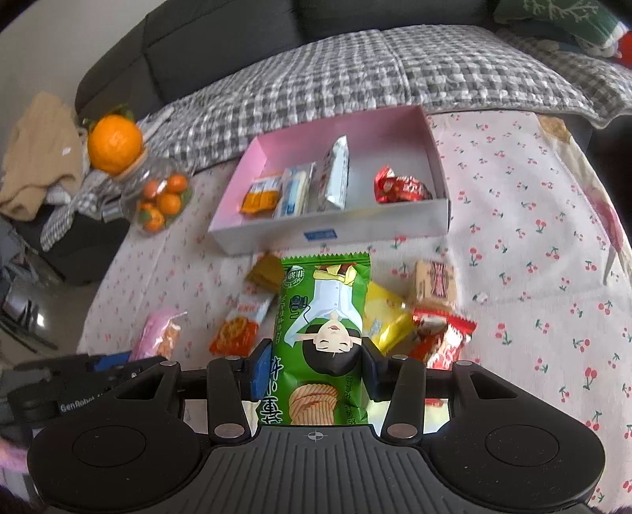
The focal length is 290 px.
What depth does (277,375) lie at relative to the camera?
0.386 ft

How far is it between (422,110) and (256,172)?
244mm

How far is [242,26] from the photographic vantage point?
642 millimetres

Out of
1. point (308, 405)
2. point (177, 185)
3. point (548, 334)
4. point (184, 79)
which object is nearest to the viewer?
point (308, 405)

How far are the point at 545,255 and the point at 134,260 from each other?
22.17 inches

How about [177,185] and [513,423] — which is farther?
[177,185]

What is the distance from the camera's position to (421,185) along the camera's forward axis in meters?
0.26

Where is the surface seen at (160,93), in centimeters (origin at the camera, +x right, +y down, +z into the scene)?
(-56.8, -65.2, 81.1)

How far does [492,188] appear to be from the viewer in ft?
0.87

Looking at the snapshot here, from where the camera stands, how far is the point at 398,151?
34.3 centimetres

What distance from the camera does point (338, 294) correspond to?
0.13 meters

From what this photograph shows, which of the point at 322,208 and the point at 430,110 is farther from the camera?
the point at 430,110

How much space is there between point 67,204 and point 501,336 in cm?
115.7

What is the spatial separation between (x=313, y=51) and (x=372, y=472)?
790mm

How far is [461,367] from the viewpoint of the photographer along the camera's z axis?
0.266ft

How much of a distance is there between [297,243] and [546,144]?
1.159 feet

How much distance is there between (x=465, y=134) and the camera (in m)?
0.33

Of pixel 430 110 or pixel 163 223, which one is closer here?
pixel 430 110

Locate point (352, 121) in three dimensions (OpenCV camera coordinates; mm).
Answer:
(48, -206, 361)

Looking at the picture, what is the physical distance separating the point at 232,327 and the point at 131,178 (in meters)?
0.33

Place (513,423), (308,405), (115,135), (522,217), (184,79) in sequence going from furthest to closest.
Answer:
(184,79)
(115,135)
(522,217)
(308,405)
(513,423)

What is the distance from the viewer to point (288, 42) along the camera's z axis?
66.8cm

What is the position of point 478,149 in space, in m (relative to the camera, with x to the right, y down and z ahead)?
(0.201, -0.155, 0.305)
